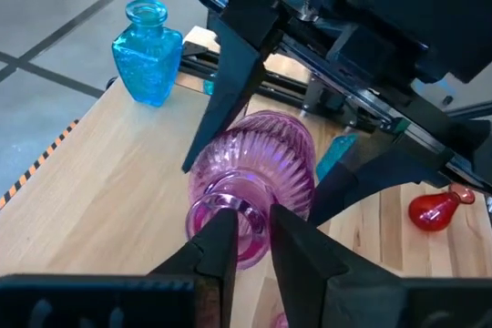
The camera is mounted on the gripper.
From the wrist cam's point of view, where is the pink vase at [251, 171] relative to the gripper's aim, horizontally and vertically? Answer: 0.1 centimetres to the left, then 1.2 centimetres up
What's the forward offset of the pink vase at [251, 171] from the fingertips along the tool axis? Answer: 1.7 centimetres
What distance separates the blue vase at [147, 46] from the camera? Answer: 34.6 centimetres
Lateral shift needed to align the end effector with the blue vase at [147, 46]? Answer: 10.9 centimetres to the left
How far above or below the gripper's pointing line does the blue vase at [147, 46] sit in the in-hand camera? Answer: 7.0 centimetres up
